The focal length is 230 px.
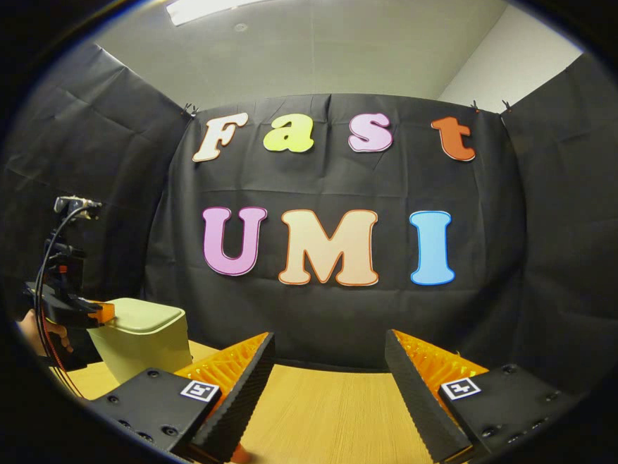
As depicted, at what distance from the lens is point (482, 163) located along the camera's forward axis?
0.727m

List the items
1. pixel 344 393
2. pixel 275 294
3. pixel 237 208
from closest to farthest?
pixel 344 393 → pixel 275 294 → pixel 237 208

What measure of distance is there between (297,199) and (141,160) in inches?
35.20

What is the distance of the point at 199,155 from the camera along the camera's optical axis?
1.063 meters

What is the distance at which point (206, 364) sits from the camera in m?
0.093

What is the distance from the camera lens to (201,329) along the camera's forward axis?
81.1 cm

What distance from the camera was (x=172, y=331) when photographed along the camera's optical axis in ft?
1.159

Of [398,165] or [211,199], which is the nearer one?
[398,165]

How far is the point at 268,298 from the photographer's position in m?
0.776

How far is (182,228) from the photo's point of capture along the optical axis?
93.1 cm

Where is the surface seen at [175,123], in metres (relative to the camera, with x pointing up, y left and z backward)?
(0.760, 0.822, -1.093)

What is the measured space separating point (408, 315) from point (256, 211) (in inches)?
27.05

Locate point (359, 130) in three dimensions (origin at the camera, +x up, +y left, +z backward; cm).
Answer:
(49.6, -20.5, -89.5)

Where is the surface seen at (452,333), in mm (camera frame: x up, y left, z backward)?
(-392, -498, -620)

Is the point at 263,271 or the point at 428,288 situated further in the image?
the point at 263,271

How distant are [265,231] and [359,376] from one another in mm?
655

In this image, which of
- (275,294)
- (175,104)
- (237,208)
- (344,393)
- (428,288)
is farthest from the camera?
(175,104)

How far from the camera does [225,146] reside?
103.2 centimetres

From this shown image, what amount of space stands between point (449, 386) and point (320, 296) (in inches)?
27.57

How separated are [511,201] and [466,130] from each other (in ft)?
1.385

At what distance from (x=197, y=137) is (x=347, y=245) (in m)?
1.085

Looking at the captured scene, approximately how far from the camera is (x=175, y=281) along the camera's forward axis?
35.46 inches

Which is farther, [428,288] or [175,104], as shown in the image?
[175,104]
